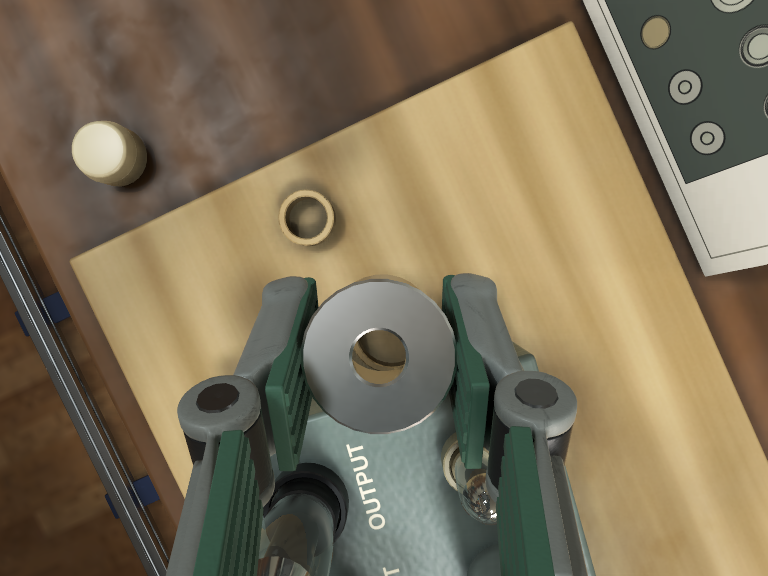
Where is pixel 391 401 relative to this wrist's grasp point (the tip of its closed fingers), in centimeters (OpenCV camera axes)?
(0.3, 1.0, -1.7)

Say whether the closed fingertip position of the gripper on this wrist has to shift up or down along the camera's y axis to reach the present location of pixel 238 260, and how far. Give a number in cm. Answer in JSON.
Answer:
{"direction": "up", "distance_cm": 2.9}

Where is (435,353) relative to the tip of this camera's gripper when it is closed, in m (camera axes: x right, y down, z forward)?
(0.012, 0.000, -0.018)

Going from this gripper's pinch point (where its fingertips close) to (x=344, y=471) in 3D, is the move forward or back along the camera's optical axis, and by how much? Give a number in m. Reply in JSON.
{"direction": "forward", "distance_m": 0.106}

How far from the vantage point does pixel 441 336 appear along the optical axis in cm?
11.8

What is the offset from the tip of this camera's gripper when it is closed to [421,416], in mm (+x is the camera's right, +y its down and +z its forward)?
(9, 14, -17)

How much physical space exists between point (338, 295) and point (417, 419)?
1.27 inches

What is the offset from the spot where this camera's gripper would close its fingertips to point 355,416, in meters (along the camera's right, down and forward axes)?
(-0.005, 0.014, -0.017)

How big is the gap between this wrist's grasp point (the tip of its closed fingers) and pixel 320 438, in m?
0.12

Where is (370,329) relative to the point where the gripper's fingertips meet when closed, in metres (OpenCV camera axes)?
(-0.002, -0.005, -0.018)

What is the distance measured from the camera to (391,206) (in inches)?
11.05

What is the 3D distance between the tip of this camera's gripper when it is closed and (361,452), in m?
0.12

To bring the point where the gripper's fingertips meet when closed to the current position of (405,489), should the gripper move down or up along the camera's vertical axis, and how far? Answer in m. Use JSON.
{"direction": "down", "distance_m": 0.075}

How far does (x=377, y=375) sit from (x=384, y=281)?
60 millimetres

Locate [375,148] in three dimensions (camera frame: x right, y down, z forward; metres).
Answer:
(-0.004, -0.072, 0.279)

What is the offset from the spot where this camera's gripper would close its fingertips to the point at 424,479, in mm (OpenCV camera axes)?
(19, 71, 106)

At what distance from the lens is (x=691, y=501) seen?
28.5cm

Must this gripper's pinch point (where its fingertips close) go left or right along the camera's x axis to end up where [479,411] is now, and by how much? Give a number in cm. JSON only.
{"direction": "right", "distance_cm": 2.0}

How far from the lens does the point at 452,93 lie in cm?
27.7

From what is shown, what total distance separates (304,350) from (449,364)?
0.104 ft
